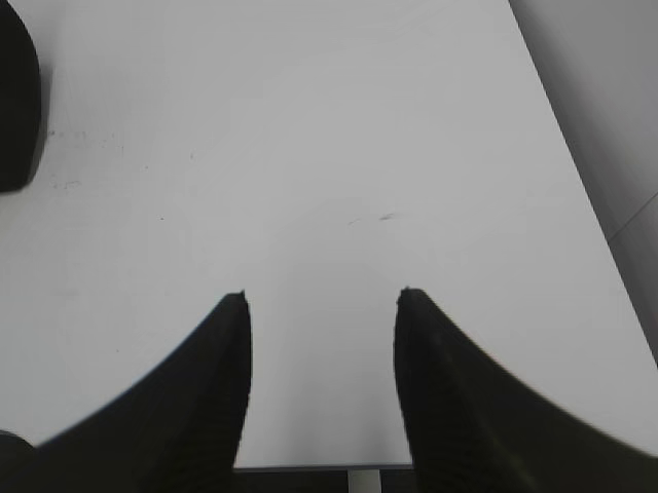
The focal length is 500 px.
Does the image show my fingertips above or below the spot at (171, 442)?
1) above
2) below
1
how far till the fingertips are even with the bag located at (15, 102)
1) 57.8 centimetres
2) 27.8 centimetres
2
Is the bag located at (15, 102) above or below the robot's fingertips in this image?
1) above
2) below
1
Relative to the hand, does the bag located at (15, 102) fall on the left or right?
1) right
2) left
2
